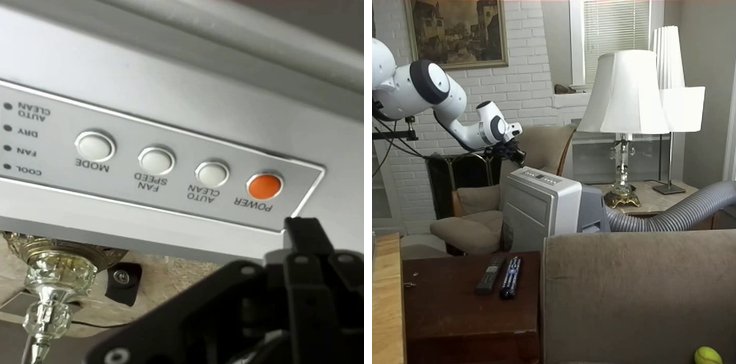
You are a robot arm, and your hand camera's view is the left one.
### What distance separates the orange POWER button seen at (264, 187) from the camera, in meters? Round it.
0.18 meters, roughly.

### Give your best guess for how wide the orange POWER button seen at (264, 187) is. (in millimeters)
Just about 17 millimeters.

